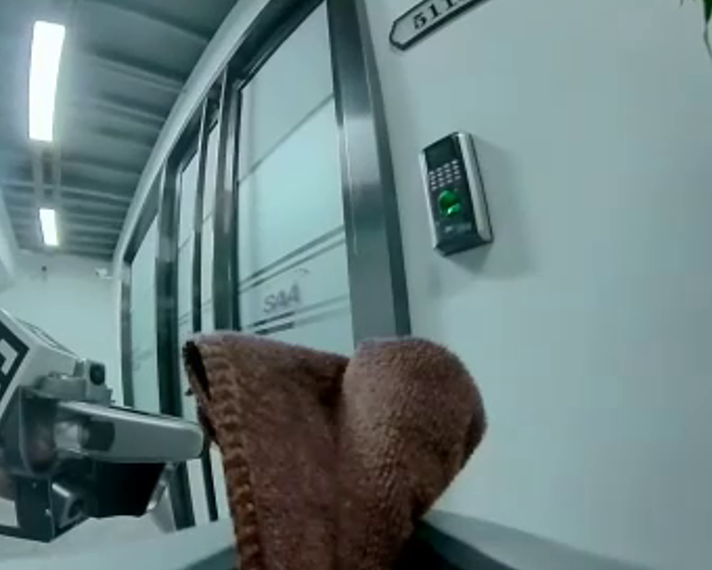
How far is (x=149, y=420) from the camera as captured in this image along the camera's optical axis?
6.87 inches

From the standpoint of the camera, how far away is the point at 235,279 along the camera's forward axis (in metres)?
1.18

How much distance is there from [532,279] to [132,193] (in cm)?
456.7

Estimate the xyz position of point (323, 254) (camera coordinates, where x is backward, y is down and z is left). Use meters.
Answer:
(-0.828, -0.080, 0.084)

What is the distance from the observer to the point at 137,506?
185 millimetres

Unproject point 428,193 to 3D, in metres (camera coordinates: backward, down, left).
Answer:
(-0.508, -0.149, -0.116)

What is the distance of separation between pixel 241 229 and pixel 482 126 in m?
0.97

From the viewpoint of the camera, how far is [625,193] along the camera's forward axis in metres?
0.33

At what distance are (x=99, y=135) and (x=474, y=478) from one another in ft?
13.21

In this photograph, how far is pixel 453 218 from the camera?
463mm

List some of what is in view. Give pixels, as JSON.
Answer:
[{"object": "brown cloth", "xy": [334, 478]}]

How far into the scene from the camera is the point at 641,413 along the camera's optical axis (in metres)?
0.27

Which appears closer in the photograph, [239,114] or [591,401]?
[591,401]

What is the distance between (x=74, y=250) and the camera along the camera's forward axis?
158.39 inches

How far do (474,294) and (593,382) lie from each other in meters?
0.20

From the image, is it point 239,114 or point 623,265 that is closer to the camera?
point 623,265

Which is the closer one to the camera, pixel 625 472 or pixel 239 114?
pixel 625 472

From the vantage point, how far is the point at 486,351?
0.43 metres
